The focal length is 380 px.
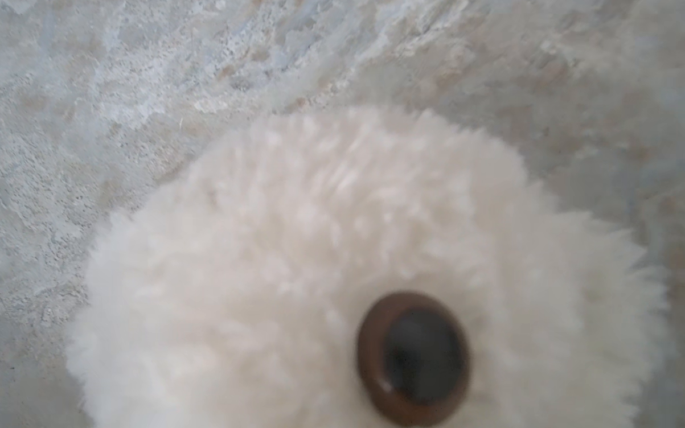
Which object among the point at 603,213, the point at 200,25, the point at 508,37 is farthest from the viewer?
the point at 200,25

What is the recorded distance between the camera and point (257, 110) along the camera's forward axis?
0.17m

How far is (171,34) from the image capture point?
7.76 inches

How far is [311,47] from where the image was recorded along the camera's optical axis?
174 millimetres

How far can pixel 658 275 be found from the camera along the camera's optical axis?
123mm

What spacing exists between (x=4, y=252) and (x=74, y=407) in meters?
0.09

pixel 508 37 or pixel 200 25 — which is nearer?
pixel 508 37

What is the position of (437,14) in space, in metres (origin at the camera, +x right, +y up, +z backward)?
(0.034, 0.067, -0.163)

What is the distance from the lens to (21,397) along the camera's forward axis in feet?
0.57

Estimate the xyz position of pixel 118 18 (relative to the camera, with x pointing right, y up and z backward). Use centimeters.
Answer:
(-11.6, 9.2, -20.9)

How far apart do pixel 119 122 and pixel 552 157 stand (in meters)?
0.19

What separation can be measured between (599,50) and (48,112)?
0.828 feet

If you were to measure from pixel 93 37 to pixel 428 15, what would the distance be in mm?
171

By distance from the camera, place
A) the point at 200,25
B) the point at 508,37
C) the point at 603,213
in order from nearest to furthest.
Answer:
the point at 603,213 → the point at 508,37 → the point at 200,25

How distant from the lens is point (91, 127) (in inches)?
7.85

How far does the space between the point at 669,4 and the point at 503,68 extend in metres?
0.05

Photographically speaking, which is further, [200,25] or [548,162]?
[200,25]

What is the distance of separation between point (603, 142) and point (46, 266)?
0.25 m

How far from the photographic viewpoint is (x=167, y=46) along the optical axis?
196mm

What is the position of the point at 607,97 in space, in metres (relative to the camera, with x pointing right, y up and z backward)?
(0.085, 0.033, -0.140)

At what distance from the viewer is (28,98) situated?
0.713 feet

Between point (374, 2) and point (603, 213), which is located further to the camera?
point (374, 2)

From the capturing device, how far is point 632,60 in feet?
0.46
